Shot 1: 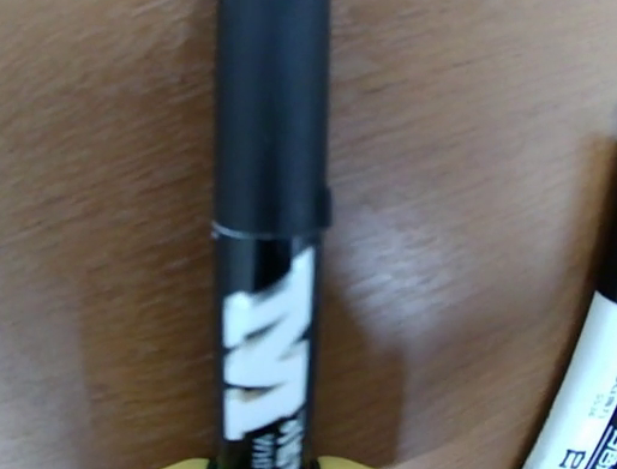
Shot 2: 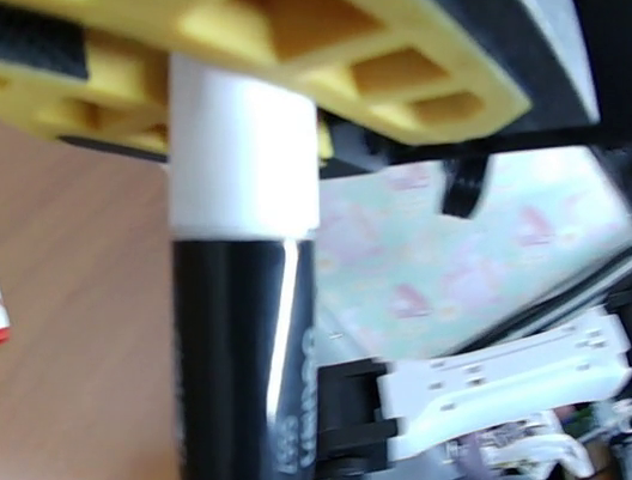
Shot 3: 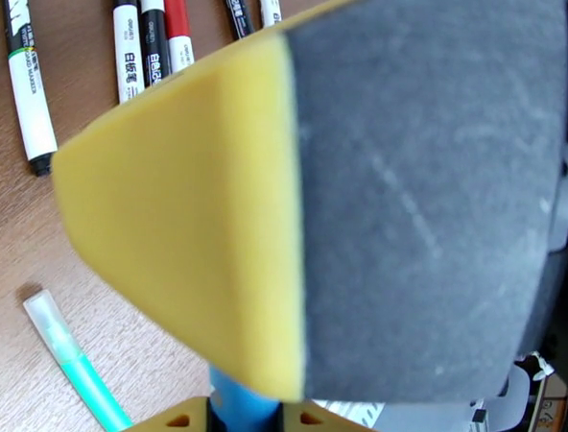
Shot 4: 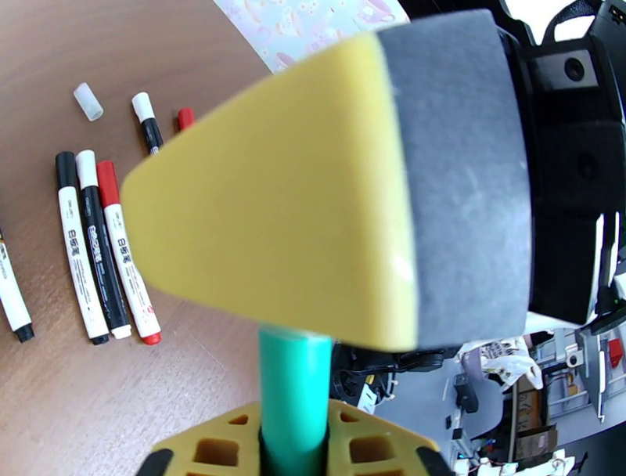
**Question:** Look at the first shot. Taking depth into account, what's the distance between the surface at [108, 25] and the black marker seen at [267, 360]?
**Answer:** Looks like 52 millimeters.

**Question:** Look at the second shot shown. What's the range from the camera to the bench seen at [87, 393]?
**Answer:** It's roughly 313 millimeters from the lens.

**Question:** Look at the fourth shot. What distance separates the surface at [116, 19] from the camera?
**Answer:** Approximately 264 millimeters.

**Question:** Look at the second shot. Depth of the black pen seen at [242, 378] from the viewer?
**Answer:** Roughly 48 millimeters from the viewpoint.

